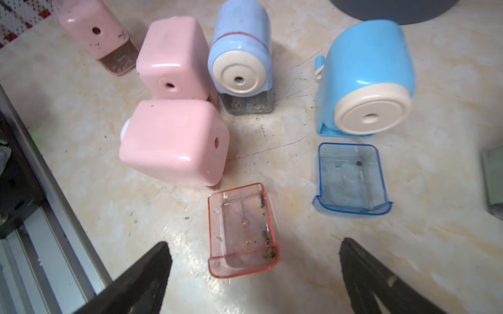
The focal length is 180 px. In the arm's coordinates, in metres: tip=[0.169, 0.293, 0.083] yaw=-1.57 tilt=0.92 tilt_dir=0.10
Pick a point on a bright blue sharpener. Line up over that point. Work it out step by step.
Bright blue sharpener: at (365, 79)
Going straight down, the gripper lands at: (264, 251)
Error right in the picture ≈ 0.078 m
Error up in the picture ≈ 0.102 m
Picture right, in the arm's axes = (cos(yaw), sin(yaw)) = (cos(-1.57), sin(-1.57)) = (0.001, -1.000)
Picture up, in the arm's axes = (-sin(yaw), cos(yaw)) = (1.000, 0.001)
Move = error right × picture right + error up × picture up = 0.078 × (0.001, -1.000) + 0.102 × (1.000, 0.001) = (0.102, -0.078) m
Goal = tip + move = (0.169, 0.293) + (0.102, -0.078) = (0.271, 0.215) m
Distance to move = √(0.102² + (-0.078)²) = 0.128 m
Lined up before the move (within 0.02 m)? 0.128 ≥ 0.02, so no
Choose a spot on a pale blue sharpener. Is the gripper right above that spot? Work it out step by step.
Pale blue sharpener: at (239, 54)
Going straight down, the gripper lands at: (264, 251)
Error right in the picture ≈ -0.011 m
Error up in the picture ≈ 0.130 m
Picture right, in the arm's axes = (cos(yaw), sin(yaw)) = (cos(-1.57), sin(-1.57)) = (0.001, -1.000)
Picture up, in the arm's axes = (-sin(yaw), cos(yaw)) = (1.000, 0.001)
Move = error right × picture right + error up × picture up = -0.011 × (0.001, -1.000) + 0.130 × (1.000, 0.001) = (0.130, 0.011) m
Goal = tip + move = (0.169, 0.293) + (0.130, 0.011) = (0.299, 0.304) m
Distance to move = √(0.130² + 0.011²) = 0.130 m
Lined up (within 0.02 m)? 0.130 ≥ 0.02, so no
